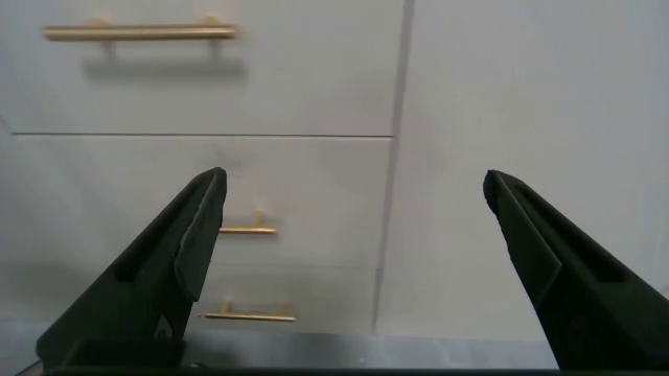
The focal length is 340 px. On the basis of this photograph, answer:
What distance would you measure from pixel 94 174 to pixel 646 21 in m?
0.514

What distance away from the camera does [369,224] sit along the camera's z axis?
1.389ft

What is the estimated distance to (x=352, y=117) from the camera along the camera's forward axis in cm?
31.1

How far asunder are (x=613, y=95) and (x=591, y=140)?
0.165 ft

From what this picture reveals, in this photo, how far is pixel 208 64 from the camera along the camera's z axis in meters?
0.278

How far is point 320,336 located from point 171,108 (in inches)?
22.61

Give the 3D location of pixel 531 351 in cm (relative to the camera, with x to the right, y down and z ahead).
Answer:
(39.8, 32.9, 67.7)

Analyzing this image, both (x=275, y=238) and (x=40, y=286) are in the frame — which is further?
(x=40, y=286)

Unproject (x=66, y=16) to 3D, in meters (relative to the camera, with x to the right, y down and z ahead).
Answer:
(-0.198, -0.127, 0.253)

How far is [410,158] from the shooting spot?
346mm

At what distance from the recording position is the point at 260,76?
0.284m

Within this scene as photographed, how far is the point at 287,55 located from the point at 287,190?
15.7 cm

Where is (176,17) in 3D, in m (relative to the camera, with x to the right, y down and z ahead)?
(-0.115, -0.125, 0.251)

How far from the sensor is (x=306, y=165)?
0.355 meters

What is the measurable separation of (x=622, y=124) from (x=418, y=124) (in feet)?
0.608

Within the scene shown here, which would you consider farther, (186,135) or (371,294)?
(371,294)

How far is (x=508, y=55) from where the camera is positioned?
26.4cm

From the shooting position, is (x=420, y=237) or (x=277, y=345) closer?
(x=420, y=237)

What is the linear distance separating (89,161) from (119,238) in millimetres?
146

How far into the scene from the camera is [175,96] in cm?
30.0

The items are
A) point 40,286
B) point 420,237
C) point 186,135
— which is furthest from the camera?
point 40,286

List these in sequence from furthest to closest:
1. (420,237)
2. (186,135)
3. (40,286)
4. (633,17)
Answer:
(40,286), (420,237), (186,135), (633,17)

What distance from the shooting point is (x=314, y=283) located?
536mm
